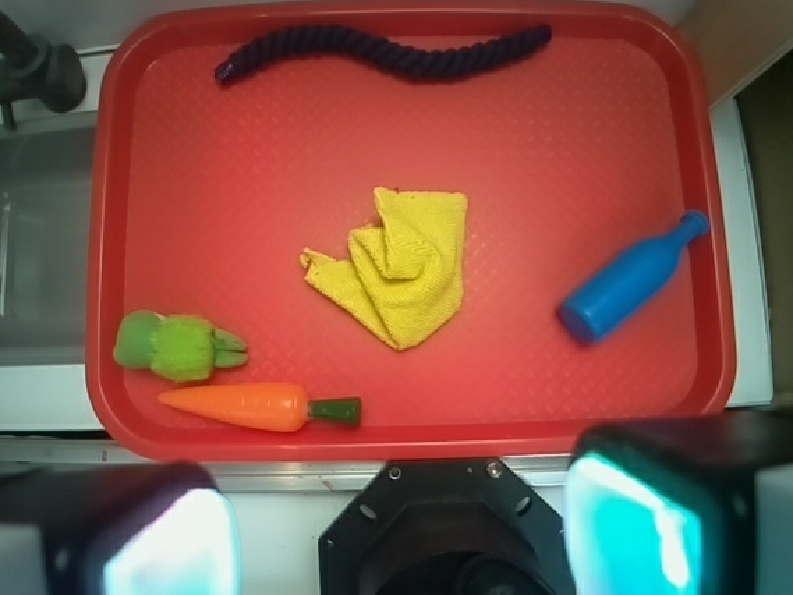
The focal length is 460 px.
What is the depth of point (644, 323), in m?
0.295
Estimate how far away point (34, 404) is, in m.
0.296
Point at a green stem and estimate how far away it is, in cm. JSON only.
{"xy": [336, 410], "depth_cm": 28.0}
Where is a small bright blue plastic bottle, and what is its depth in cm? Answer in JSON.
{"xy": [626, 282], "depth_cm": 27.8}
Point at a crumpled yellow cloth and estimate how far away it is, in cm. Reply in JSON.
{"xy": [397, 264], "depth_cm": 26.2}
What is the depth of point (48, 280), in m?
0.302
